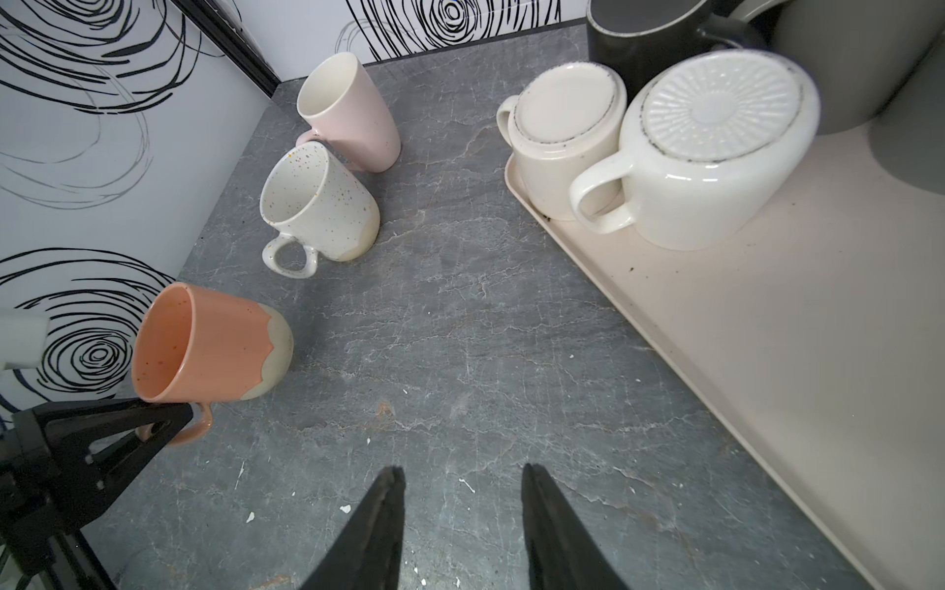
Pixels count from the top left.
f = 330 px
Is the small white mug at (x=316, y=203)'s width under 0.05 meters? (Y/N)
N
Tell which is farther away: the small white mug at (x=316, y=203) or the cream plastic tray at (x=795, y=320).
The small white mug is farther.
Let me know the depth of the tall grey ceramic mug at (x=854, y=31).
It's roughly 18 centimeters from the lens.
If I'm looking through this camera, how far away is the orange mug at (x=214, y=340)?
I'd say 26 centimeters.
